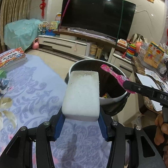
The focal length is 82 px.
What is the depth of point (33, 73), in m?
0.247
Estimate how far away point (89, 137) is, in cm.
14.3
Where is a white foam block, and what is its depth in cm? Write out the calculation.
Location: (82, 95)
Edges: (65, 94), (99, 96)
Span in pixels = sqrt((99 - 65)**2 + (96 - 94)**2) = 34 px
True span ~ 4.5 cm
Distance from the camera = focal length * true span / span in pixels = 82 * 4.5 / 34 = 10.9 cm
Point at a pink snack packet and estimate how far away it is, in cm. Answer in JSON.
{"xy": [121, 80], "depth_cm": 15.5}
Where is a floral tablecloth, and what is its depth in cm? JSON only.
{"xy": [28, 95], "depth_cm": 18.6}
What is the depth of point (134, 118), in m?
0.445
